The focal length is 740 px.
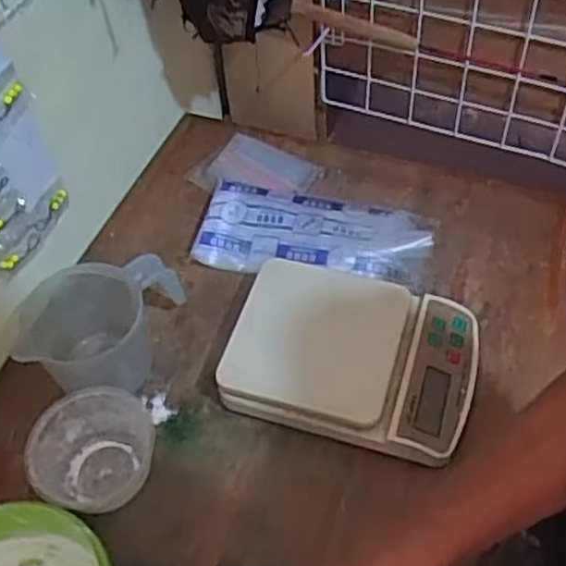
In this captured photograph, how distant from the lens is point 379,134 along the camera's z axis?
94.4 cm

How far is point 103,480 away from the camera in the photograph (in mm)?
654

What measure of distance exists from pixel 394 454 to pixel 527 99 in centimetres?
42.8

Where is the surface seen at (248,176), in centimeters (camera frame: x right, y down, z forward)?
(-4.0, -12.3, 85.3)

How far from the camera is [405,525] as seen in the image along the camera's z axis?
62.2 cm

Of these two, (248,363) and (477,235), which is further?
(477,235)

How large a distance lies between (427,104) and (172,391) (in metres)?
0.451

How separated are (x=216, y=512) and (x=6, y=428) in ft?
0.681

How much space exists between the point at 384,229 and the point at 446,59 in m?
0.215

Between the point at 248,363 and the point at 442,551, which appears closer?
the point at 442,551

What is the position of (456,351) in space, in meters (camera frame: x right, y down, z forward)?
(0.161, 0.064, 0.686)

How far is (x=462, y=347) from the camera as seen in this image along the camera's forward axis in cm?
69.0

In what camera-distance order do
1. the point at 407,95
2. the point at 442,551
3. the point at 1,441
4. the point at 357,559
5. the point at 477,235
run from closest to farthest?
the point at 442,551, the point at 357,559, the point at 1,441, the point at 477,235, the point at 407,95

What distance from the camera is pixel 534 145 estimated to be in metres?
0.855

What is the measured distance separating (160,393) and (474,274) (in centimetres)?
33.8

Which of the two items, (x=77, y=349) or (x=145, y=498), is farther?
(x=77, y=349)

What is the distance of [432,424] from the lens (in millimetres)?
639

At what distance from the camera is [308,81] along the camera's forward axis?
949 mm

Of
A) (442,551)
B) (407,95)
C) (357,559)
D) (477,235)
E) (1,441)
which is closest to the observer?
(442,551)

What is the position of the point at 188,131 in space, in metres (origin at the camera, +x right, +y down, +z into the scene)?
(-0.115, -0.185, 0.906)

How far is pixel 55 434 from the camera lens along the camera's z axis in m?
0.651

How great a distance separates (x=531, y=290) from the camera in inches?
29.53

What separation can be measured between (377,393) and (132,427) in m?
0.217
